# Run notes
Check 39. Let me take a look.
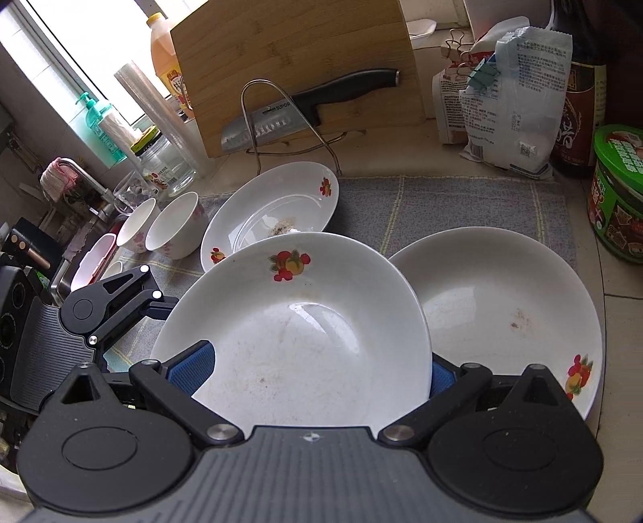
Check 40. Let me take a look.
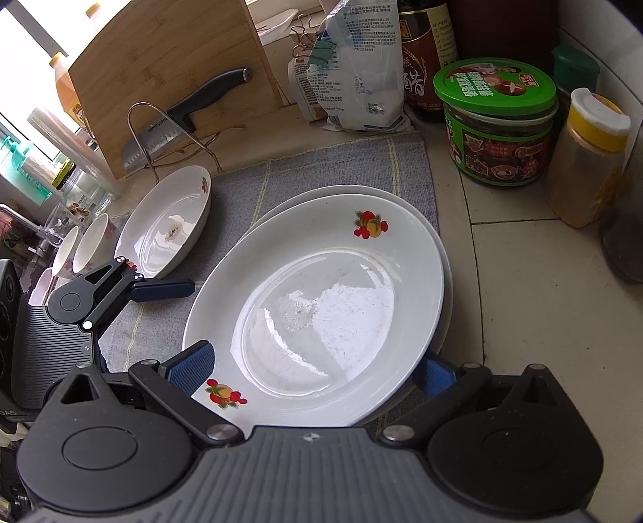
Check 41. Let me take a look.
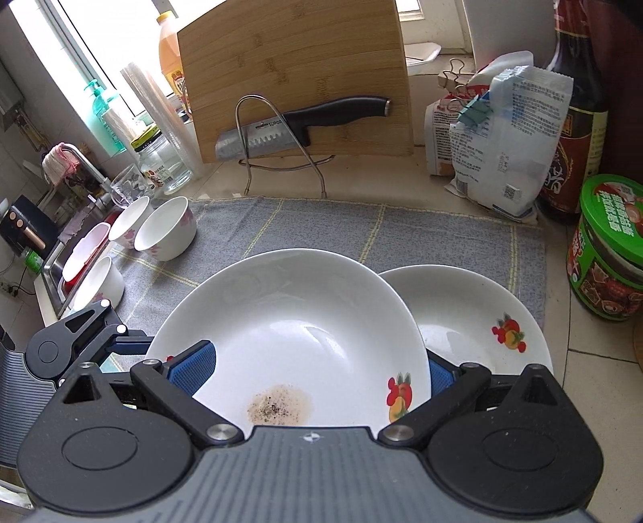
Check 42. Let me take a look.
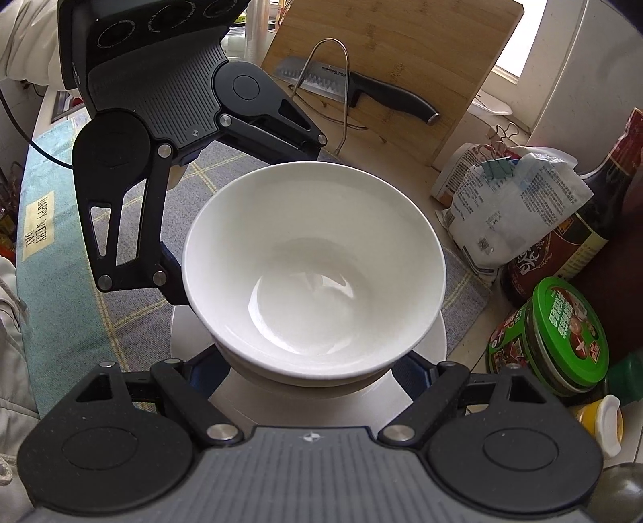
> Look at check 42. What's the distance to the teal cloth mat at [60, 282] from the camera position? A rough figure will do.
9 inches
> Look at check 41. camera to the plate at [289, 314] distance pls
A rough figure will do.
7 inches
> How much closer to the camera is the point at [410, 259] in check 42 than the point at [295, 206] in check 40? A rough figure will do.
3 inches
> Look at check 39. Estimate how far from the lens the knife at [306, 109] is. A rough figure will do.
12 inches
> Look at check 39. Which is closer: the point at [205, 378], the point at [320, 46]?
the point at [205, 378]
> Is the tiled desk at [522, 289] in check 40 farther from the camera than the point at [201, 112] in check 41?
no
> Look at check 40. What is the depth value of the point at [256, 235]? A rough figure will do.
8 inches
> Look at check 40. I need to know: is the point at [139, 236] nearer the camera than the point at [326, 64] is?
no
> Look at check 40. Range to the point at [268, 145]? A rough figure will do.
14 inches
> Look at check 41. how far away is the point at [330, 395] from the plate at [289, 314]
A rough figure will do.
2 inches
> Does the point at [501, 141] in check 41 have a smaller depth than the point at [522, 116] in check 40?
no
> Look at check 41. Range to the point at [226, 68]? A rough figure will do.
13 inches
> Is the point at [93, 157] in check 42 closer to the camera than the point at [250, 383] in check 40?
yes
